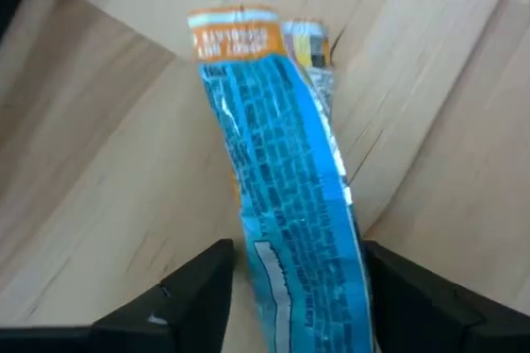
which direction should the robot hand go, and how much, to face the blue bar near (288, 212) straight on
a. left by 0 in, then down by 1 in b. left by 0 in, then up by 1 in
b. left by 0 in, then up by 1 in
